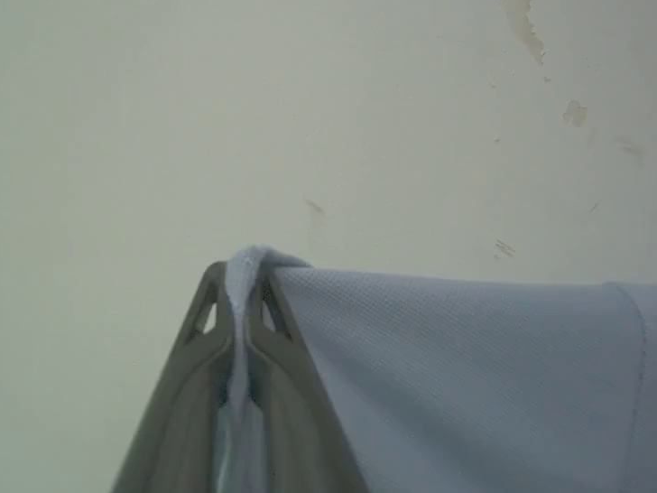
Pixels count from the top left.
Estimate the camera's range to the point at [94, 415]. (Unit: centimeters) Maybe 24.0 cm.
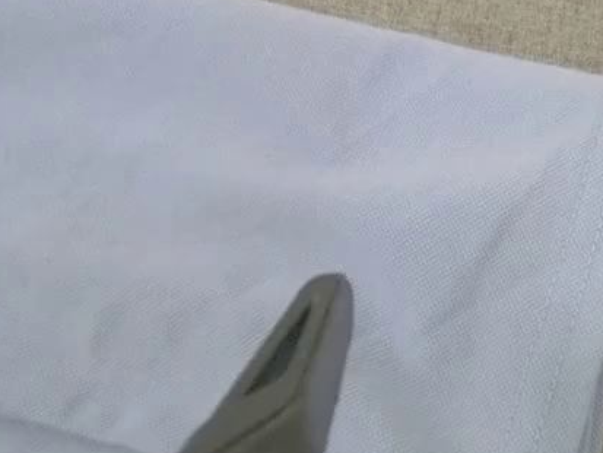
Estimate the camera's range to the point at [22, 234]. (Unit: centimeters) Maybe 21.2 cm.
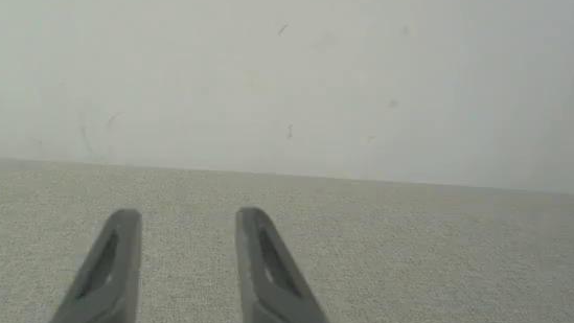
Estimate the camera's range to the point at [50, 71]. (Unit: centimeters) Maybe 58.6 cm.
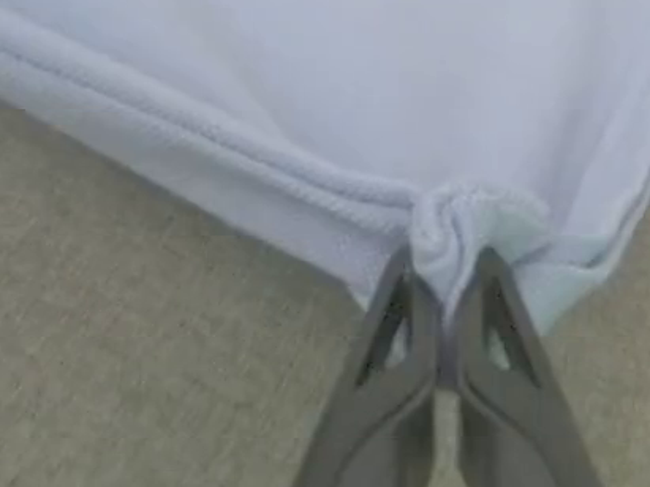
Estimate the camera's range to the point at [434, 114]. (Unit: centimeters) Maybe 19.0 cm.
